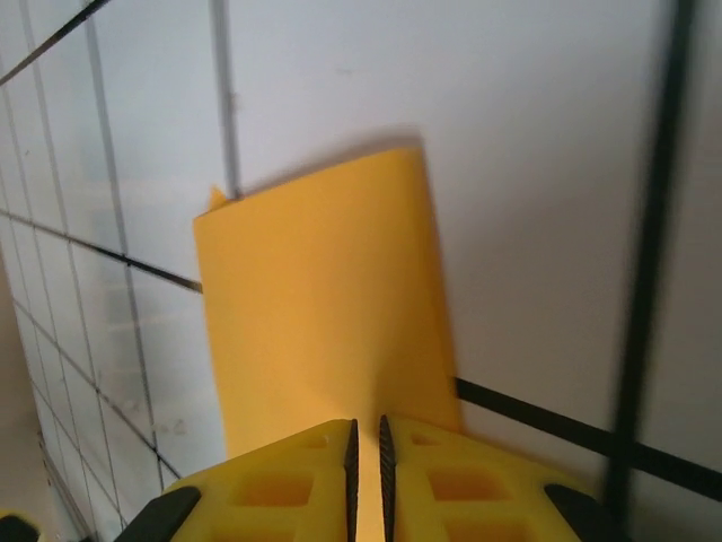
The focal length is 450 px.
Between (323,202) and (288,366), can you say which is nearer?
(323,202)

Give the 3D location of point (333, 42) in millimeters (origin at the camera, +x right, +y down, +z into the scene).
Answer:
(-5, -46, 87)

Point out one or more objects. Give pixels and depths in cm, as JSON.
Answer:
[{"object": "paper", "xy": [322, 305], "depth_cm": 10.2}]

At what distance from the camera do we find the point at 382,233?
0.085m

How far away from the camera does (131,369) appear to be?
227 mm

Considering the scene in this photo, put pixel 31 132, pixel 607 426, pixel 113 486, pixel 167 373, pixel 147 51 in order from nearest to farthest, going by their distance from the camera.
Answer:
pixel 607 426, pixel 147 51, pixel 167 373, pixel 31 132, pixel 113 486

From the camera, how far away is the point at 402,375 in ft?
0.292

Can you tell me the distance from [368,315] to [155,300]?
0.125 metres

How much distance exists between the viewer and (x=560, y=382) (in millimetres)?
68

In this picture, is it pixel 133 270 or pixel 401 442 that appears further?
pixel 133 270

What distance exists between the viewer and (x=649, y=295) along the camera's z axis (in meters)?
0.057

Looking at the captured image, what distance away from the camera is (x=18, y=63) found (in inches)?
10.52

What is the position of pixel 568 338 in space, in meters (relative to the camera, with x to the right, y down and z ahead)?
(0.031, 0.009, 0.066)

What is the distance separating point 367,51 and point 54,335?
0.390 metres

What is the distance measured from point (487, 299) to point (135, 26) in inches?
5.82

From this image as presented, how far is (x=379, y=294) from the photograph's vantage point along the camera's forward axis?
0.089 meters

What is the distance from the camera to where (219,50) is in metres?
0.115

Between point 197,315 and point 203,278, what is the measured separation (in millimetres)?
19
